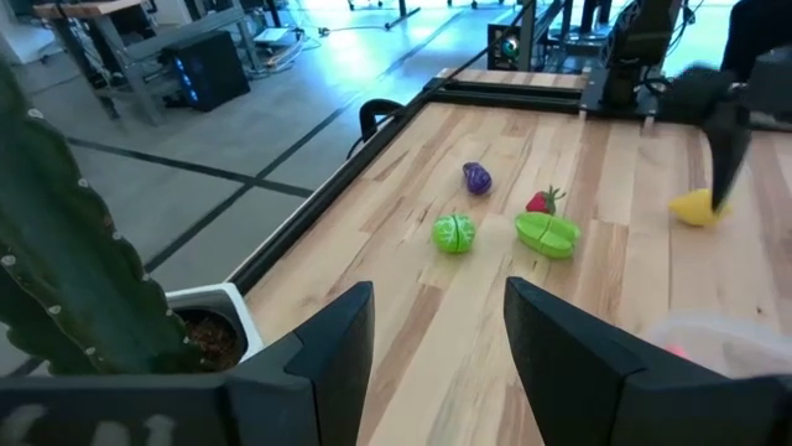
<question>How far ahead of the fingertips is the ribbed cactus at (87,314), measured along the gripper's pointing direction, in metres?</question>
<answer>Roughly 0.071 m.</answer>
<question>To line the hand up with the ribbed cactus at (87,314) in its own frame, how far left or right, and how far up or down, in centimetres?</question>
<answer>Go 16.4 cm to the left and 5.1 cm down.</answer>
